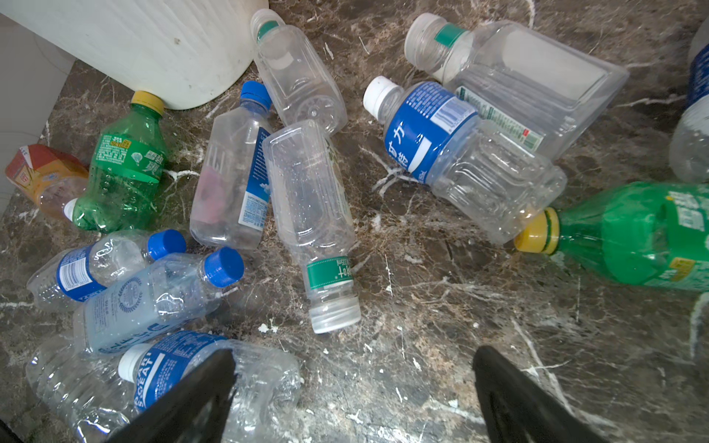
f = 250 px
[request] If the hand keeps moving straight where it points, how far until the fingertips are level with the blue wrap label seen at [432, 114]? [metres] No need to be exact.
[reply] 0.13 metres or so.
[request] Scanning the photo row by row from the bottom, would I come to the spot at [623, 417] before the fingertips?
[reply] Yes.
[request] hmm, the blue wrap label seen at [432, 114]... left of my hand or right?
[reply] Right.
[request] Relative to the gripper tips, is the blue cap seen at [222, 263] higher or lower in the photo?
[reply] In the photo, the blue cap seen at [222, 263] appears higher than the gripper tips.
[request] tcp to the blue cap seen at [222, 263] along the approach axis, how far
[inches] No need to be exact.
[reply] Roughly 5 inches.
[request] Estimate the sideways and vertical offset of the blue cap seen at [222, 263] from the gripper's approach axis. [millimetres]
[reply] Go 114 millimetres to the left and 45 millimetres down.
